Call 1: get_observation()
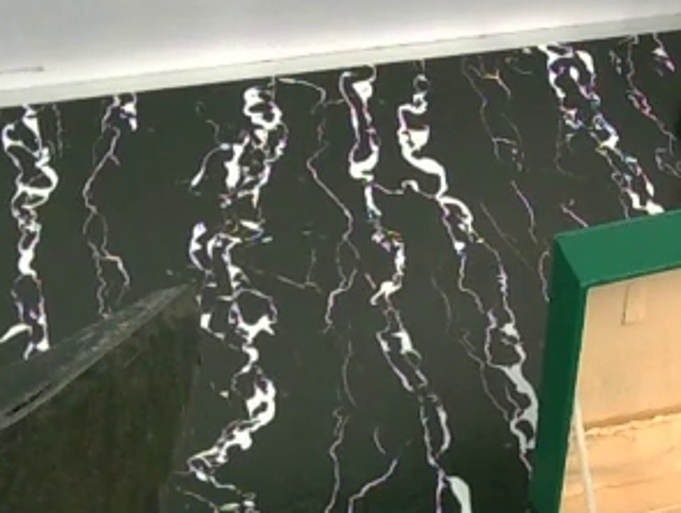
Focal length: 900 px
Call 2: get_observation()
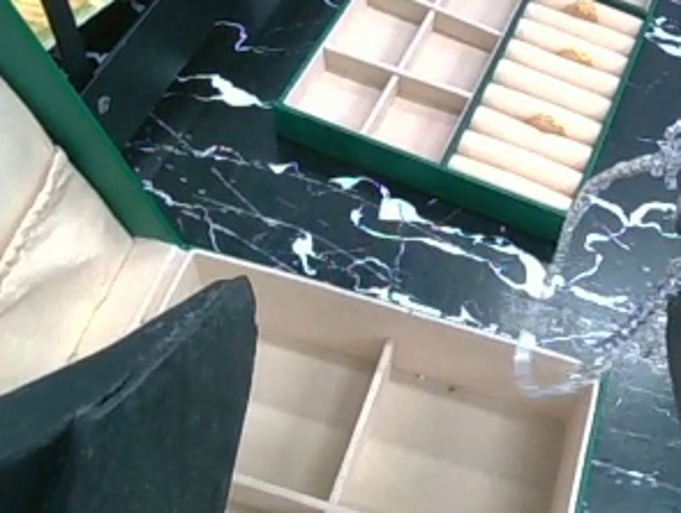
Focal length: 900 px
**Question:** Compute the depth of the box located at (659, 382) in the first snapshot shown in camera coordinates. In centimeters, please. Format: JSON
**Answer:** {"value_cm": 39}

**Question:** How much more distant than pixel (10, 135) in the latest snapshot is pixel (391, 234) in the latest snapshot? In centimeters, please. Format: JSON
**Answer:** {"value_cm": 13}

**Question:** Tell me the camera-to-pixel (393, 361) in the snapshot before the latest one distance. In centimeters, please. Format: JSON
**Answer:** {"value_cm": 55}

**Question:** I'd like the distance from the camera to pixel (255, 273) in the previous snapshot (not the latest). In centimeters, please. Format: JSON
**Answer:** {"value_cm": 59}

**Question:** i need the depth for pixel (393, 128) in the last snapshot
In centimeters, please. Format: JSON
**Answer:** {"value_cm": 46}

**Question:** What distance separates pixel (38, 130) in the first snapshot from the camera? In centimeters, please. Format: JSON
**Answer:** {"value_cm": 66}

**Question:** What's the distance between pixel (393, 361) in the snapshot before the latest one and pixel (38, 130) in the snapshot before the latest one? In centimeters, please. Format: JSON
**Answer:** {"value_cm": 31}

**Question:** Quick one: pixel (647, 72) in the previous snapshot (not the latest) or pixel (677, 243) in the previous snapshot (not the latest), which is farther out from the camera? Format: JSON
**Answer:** {"value": "pixel (647, 72) in the previous snapshot (not the latest)"}

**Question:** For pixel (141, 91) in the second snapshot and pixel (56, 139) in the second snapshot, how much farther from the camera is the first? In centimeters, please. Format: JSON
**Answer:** {"value_cm": 11}

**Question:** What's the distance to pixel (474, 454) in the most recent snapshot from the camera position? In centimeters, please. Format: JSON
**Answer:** {"value_cm": 37}

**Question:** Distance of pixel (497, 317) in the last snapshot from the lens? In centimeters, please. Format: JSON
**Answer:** {"value_cm": 41}

